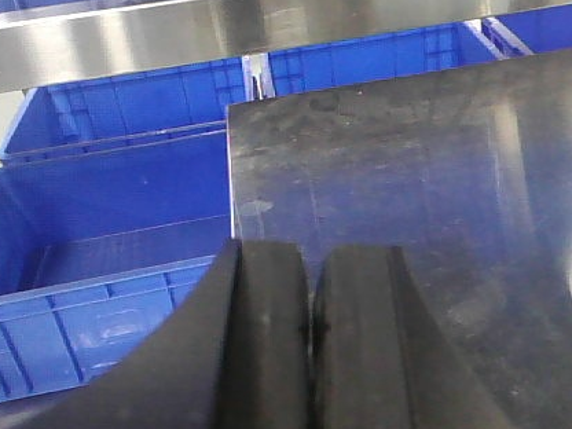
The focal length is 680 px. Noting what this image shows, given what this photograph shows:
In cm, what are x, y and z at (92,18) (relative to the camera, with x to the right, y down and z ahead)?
(-16.4, -16.6, 56.1)

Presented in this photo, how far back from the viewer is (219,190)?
1.202 m

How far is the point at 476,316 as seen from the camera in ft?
1.241

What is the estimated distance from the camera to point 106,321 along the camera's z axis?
0.890 meters

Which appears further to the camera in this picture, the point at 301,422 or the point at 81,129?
the point at 81,129

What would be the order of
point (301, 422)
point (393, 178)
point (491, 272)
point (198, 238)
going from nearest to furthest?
point (301, 422) → point (491, 272) → point (393, 178) → point (198, 238)

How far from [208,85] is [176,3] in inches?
35.97

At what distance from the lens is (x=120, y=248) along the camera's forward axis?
3.942 feet

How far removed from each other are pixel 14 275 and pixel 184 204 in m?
0.297

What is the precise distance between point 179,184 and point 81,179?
0.537ft

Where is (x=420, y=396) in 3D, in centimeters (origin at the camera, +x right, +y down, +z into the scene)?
(1.5, 2.1, 8.0)

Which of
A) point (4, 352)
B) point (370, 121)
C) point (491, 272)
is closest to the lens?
point (491, 272)

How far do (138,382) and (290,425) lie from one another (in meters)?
0.018

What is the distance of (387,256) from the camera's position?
10.8 centimetres

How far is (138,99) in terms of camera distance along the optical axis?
1.457m

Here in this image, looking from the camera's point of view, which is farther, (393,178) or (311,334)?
(393,178)

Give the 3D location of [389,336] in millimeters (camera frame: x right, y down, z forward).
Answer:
(13, 16, 90)

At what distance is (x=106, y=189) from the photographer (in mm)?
1176

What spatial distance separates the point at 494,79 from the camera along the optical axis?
0.588 m

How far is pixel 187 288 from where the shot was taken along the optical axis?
878 millimetres

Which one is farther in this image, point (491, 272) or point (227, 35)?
point (227, 35)

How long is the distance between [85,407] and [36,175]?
1.151m

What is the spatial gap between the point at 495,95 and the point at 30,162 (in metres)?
0.828
